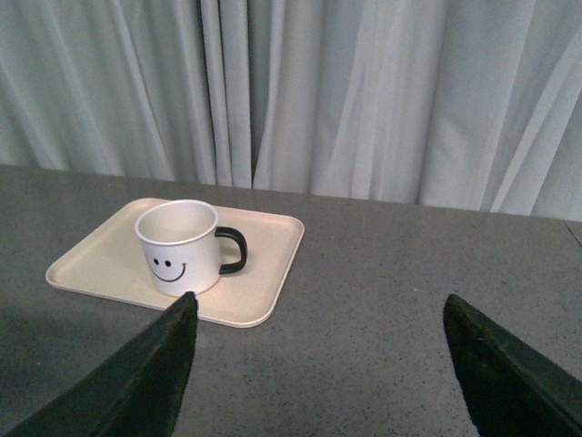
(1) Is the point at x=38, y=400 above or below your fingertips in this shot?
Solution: below
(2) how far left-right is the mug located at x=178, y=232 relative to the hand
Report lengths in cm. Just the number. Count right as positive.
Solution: -15.9
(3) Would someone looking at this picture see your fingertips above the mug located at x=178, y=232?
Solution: no
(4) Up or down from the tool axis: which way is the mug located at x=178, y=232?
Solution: down
